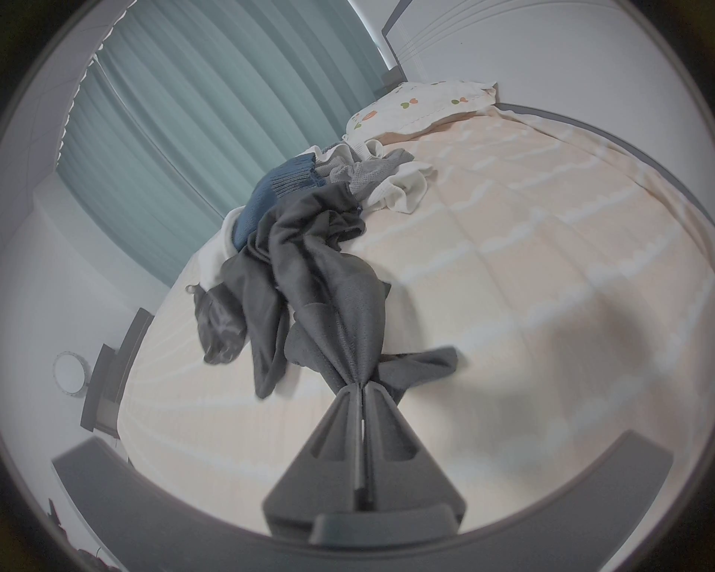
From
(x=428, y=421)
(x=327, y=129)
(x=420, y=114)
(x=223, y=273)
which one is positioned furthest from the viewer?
(x=327, y=129)

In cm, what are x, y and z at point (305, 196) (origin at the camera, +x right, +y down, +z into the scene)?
(-6.2, -10.9, 21.6)

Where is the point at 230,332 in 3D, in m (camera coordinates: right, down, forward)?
(-0.172, 0.063, 0.231)

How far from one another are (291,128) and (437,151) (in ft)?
4.177

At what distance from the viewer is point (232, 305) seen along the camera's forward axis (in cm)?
24.6

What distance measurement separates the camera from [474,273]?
0.144m

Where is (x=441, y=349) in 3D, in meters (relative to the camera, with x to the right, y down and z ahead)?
(0.055, 0.041, 0.116)

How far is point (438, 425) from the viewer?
0.317 feet

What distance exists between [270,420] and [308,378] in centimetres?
5.9

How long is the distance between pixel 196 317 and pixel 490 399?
1.483 feet

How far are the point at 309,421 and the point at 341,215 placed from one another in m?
0.232

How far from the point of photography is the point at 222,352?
0.792 ft

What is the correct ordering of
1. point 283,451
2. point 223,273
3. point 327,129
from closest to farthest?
point 283,451 → point 223,273 → point 327,129

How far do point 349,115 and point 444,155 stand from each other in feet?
3.999

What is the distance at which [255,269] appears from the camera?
231 mm

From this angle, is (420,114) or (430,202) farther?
(420,114)

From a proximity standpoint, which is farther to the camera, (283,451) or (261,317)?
(261,317)

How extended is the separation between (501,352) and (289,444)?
17.8cm

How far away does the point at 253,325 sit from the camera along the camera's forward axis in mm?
204

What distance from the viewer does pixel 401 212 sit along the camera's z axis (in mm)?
239

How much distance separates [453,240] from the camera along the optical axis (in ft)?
0.566

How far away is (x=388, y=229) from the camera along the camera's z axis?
0.765ft

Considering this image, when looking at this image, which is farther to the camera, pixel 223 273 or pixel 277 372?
pixel 223 273
